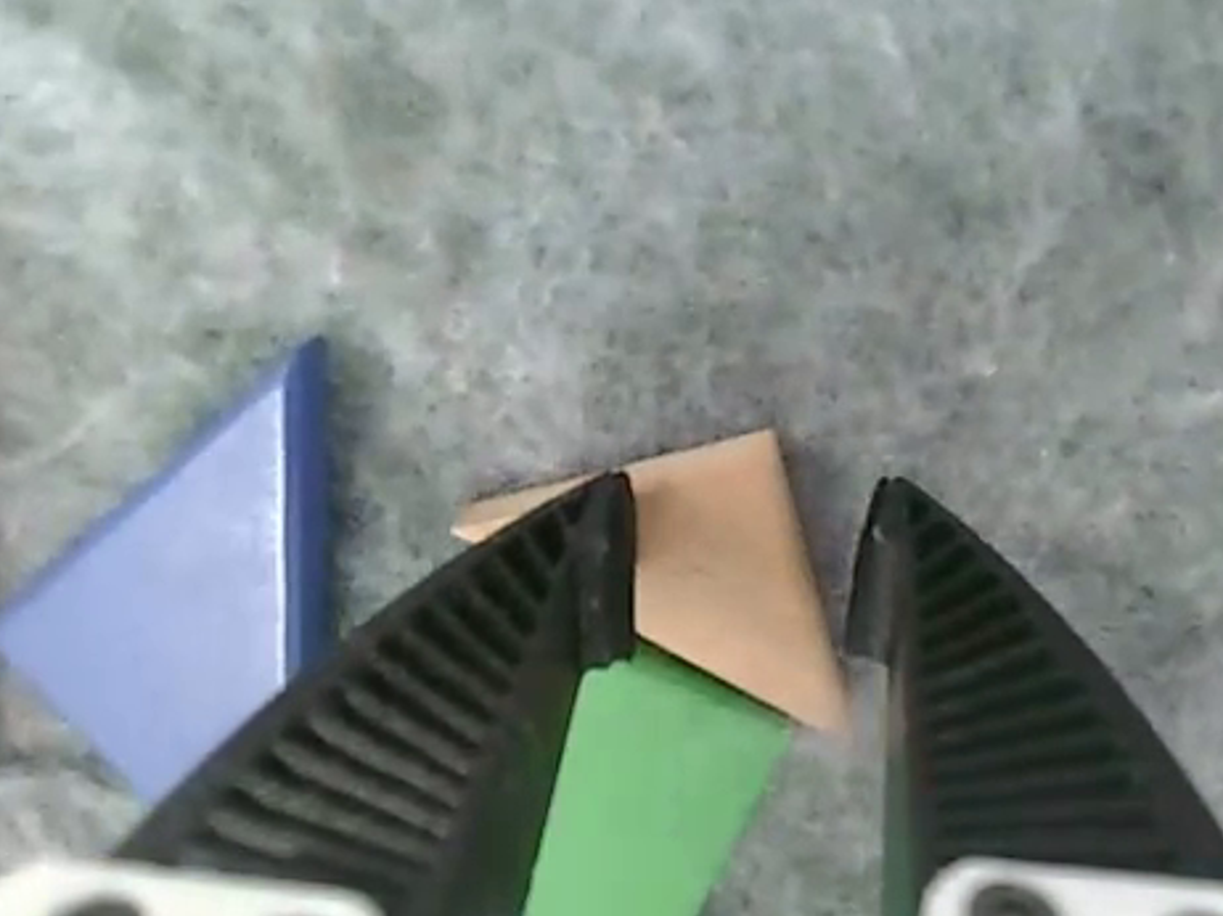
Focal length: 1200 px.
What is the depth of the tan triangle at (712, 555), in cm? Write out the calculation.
Real span ≈ 2.7 cm
Endpoints: (683, 450), (750, 692)
Apparent span = sqrt((750 - 683)^2 + (692 - 450)^2) = 251 px
Depth = focal length * real span / apparent span = 1200 * 2.7 / 251 = 12.9 cm
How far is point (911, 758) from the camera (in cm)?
8.8
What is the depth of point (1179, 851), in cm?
7.9
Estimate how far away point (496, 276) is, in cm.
12.4
